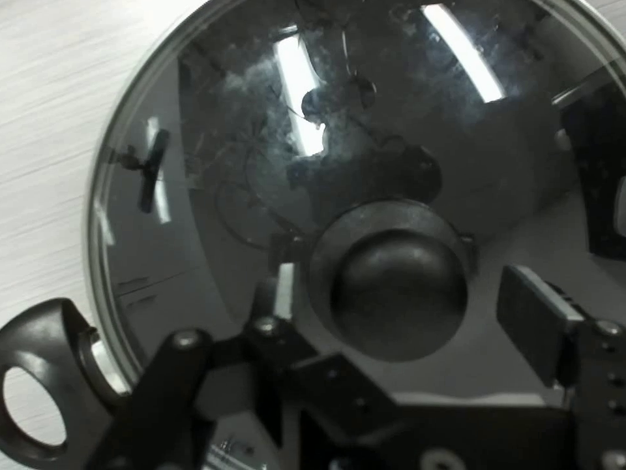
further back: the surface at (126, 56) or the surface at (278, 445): the surface at (126, 56)
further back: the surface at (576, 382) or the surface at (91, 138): the surface at (91, 138)
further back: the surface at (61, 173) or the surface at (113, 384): the surface at (61, 173)
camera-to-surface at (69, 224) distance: 31 cm
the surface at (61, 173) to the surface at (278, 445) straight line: 26 cm
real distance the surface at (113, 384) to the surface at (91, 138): 16 cm
